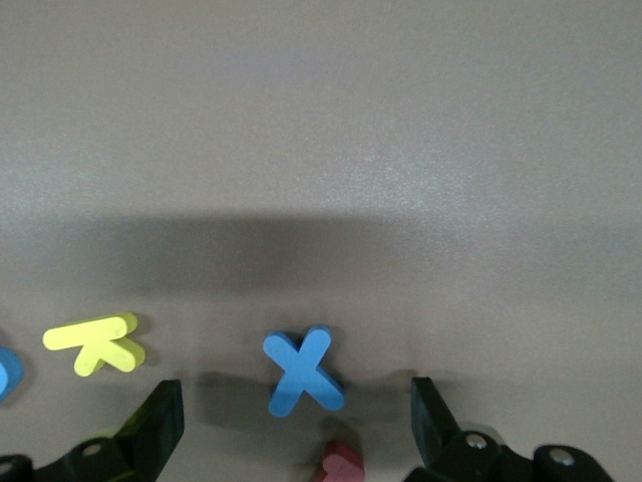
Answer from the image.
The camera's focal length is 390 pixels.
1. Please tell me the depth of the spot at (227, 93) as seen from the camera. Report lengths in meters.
0.14m
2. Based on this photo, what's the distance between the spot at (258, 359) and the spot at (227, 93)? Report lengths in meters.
0.10m
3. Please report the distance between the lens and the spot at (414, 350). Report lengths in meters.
0.15m
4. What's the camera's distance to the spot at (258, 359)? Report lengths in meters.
0.15m
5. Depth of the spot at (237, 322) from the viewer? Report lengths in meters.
0.15m
